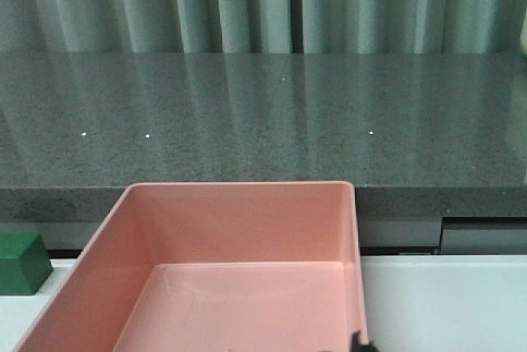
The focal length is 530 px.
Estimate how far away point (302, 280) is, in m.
0.592
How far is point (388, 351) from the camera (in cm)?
50.4
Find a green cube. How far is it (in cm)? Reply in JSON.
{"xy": [22, 268], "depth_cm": 55.8}
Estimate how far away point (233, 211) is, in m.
0.584
